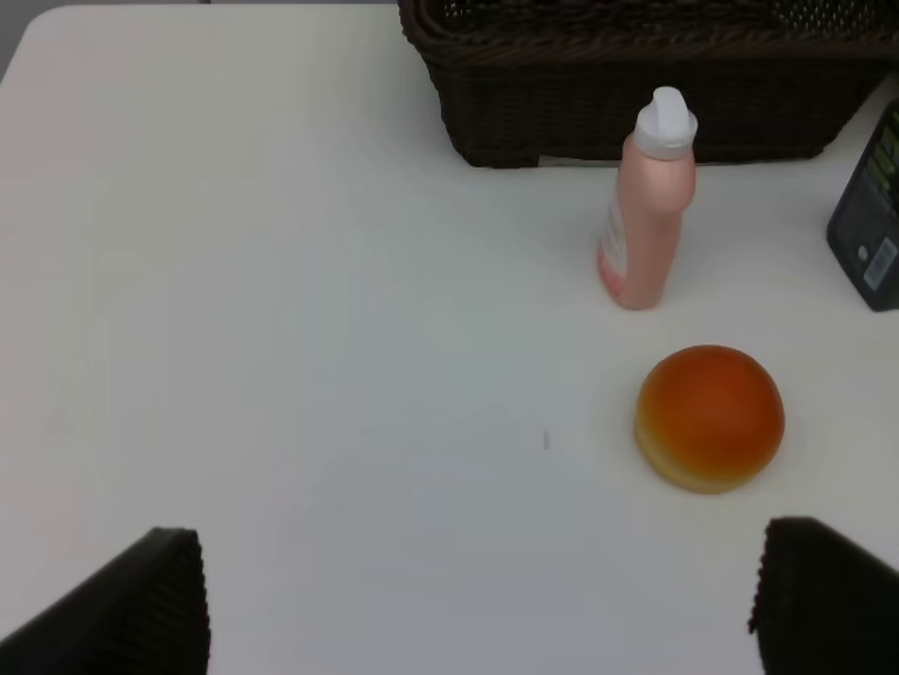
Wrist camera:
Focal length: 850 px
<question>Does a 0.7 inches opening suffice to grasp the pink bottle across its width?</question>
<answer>no</answer>
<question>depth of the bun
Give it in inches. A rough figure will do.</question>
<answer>15 inches</answer>
